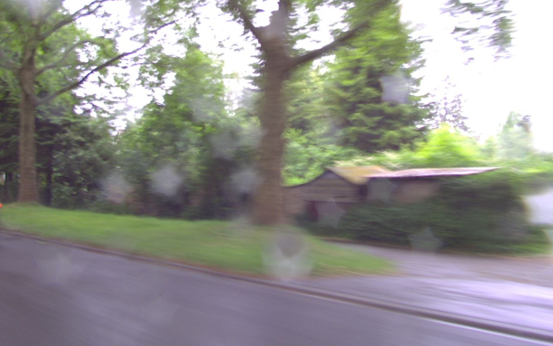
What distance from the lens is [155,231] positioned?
10.6m

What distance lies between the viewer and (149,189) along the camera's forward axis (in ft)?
74.7

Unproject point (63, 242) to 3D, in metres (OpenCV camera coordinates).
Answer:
(-5.04, 1.59, 10.09)

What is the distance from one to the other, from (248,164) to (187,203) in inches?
158

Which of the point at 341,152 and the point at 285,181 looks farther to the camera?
the point at 341,152

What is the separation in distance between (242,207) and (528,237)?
10.00m

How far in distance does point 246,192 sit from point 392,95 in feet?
59.5

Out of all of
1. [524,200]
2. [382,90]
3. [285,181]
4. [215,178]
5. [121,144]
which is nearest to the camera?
[285,181]

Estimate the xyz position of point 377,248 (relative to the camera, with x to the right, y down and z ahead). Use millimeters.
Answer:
(3118, 2262, 13964)

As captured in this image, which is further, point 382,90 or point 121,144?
point 382,90

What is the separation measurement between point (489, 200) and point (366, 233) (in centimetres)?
377

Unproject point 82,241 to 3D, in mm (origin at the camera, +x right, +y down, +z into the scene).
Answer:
(-4368, 1499, 9632)

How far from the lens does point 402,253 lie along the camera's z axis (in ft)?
41.4

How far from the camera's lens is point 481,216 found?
12.8m

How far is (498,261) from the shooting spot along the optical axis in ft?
40.3

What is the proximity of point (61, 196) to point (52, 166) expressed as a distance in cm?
221

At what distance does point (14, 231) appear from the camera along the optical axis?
359 inches

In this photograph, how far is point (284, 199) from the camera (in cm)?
1088

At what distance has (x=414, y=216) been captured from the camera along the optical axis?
13.8 m

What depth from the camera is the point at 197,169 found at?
64.2 ft

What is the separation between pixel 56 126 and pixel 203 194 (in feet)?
54.2

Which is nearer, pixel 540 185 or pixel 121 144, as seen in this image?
pixel 540 185

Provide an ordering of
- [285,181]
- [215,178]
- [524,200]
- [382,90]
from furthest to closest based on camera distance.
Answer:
[382,90] > [215,178] > [524,200] > [285,181]
